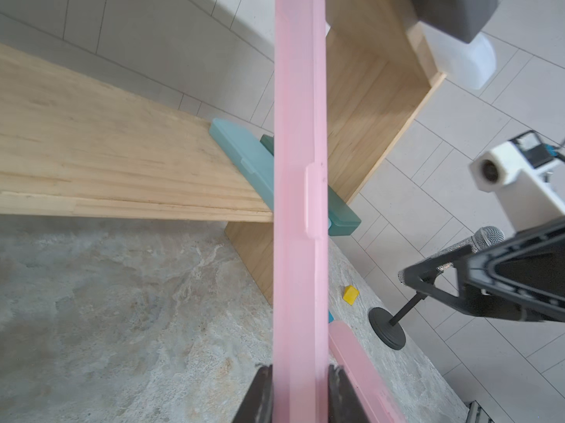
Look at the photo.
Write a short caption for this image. Gripper holding a long pink object near a wooden shelf
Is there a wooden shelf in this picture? Yes, there is.
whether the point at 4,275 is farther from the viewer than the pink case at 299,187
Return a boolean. True
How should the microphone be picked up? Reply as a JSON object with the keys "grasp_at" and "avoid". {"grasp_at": "the handle or the stand's upright", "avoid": "squeezing the mesh head"}
